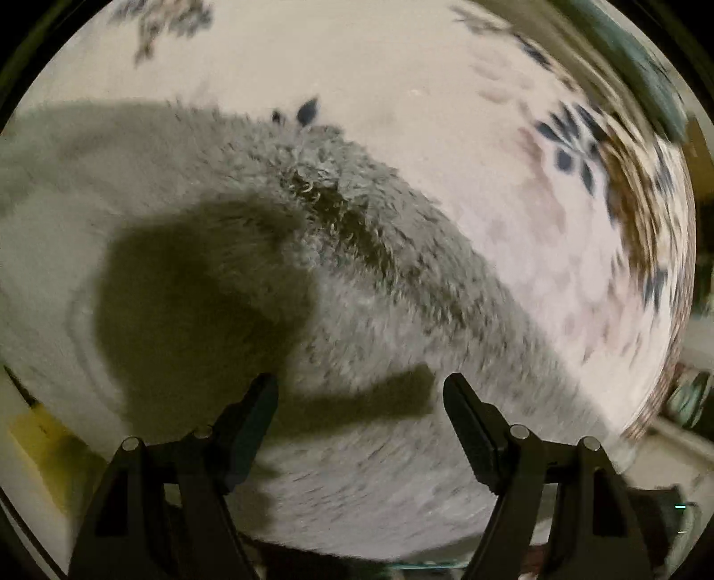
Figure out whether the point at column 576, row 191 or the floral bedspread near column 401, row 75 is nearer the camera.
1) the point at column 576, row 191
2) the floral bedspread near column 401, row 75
2
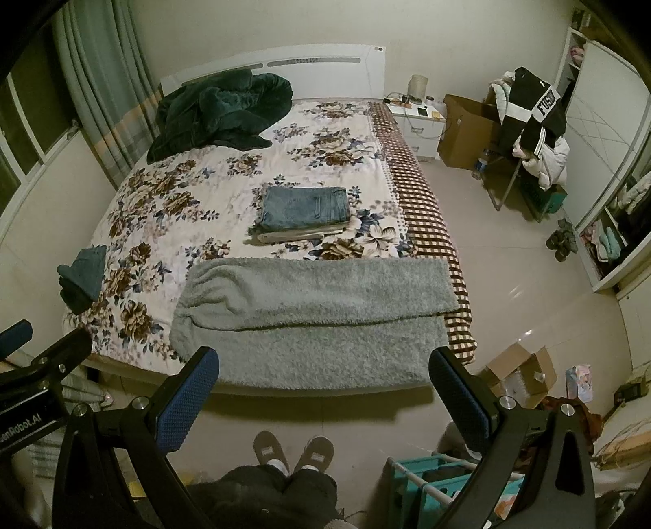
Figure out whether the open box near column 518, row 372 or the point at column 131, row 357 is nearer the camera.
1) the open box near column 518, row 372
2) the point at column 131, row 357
2
